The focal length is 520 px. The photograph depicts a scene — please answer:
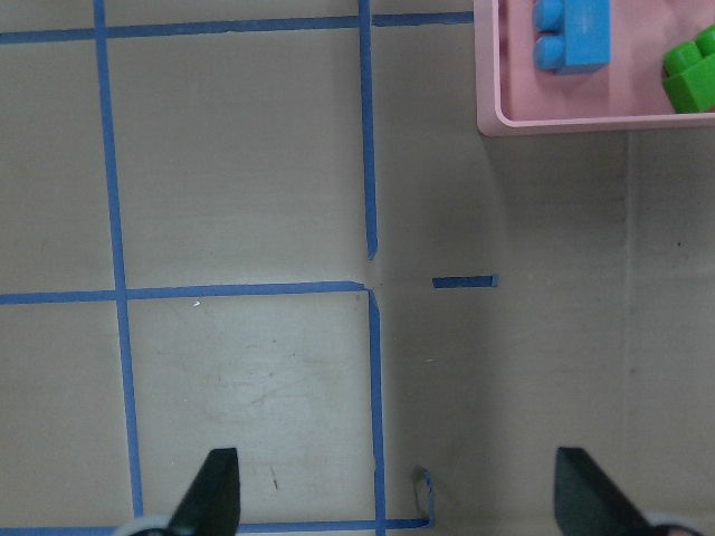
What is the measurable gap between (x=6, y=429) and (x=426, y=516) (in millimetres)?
424

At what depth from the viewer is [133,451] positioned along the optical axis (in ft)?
1.672

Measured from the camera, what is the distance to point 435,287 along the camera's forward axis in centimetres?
49.0

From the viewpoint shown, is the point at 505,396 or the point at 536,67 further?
the point at 505,396

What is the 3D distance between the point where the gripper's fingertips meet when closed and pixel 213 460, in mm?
57

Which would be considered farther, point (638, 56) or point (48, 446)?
point (48, 446)

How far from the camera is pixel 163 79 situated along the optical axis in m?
0.474

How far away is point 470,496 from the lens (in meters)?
0.510

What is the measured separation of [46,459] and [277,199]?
34.6 cm

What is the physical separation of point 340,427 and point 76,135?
0.371 m

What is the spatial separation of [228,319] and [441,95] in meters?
0.289

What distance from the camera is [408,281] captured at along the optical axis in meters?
0.490

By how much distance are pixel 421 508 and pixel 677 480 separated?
25.2cm

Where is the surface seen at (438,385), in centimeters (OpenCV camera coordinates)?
(7.5, 11.2, 50.0)

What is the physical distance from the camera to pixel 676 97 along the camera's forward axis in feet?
1.498

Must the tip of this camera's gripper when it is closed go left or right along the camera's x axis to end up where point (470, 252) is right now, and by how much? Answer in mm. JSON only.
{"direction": "right", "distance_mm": 91}

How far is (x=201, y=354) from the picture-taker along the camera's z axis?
19.67 inches

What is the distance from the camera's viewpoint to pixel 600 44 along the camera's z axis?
16.94 inches

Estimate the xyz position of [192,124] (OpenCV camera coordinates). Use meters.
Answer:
(-0.155, -0.135, 0.478)

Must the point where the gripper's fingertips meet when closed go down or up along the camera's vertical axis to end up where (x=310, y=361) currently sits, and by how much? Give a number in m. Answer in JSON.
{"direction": "down", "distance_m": 0.030}

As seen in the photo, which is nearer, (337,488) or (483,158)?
(483,158)

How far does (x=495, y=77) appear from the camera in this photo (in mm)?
376

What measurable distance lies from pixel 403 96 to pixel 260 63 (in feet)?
0.439

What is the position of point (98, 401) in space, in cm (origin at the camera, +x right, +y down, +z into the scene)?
(-25.5, 12.8, 50.5)

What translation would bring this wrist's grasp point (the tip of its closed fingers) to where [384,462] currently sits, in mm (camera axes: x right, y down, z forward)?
(12, 132, 348)
